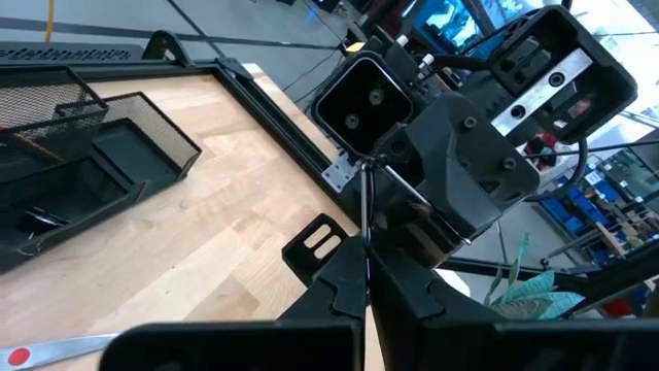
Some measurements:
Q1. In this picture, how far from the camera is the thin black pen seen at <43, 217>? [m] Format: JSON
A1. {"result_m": 0.27}

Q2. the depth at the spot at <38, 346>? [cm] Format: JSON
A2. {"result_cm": 23}

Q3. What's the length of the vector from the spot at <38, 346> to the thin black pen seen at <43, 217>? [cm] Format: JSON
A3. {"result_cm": 10}

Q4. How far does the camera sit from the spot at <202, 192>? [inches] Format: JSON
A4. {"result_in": 17}

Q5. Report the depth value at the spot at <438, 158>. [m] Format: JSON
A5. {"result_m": 0.14}

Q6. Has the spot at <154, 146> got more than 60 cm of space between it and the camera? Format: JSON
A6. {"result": false}

